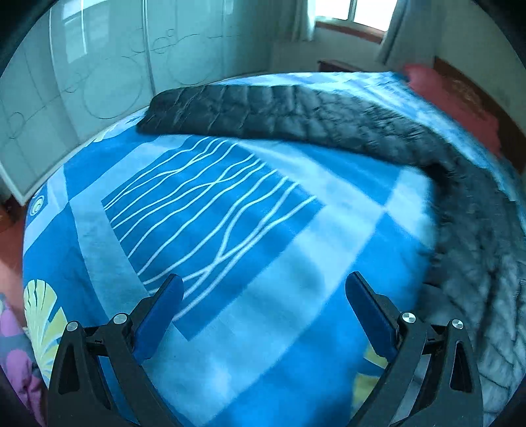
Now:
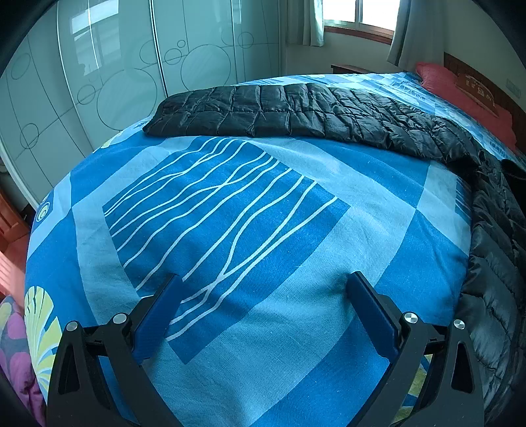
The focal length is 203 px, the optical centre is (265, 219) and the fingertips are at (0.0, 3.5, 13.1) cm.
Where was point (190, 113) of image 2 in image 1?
[182, 112]
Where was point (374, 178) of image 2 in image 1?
[349, 180]
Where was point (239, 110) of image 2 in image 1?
[228, 111]
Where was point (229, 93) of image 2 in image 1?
[219, 93]
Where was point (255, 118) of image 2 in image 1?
[243, 120]
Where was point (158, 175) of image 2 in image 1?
[155, 172]
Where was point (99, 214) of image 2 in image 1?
[99, 208]
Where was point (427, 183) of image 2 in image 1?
[397, 186]
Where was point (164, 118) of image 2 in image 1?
[157, 115]
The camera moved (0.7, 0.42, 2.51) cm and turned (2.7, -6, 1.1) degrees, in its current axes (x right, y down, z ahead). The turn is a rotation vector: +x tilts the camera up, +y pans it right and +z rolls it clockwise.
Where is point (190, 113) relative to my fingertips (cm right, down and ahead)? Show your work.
Same point in image 1: (182, 112)
Lens distortion: too large to triangulate
Depth ~ 22.7 cm
Right of the camera ~ -10.0 cm
Down from the camera ~ -14.1 cm
From the fingertips = (right, down, depth) - fingertips = (-10.0, -14.1, 22.7) - (0.0, 3.5, 13.1) = (-10.0, -17.6, 9.6) cm
Between the fingers? no
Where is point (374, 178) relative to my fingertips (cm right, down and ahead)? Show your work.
Same point in image 1: (349, 180)
Lens distortion: too large to triangulate
Depth ~ 15.8 cm
Right of the camera ~ 9.6 cm
Down from the camera ~ -3.7 cm
From the fingertips = (right, down, depth) - fingertips = (9.6, -3.7, 15.8) - (0.0, 3.5, 13.1) = (9.6, -7.2, 2.7) cm
Between the fingers? no
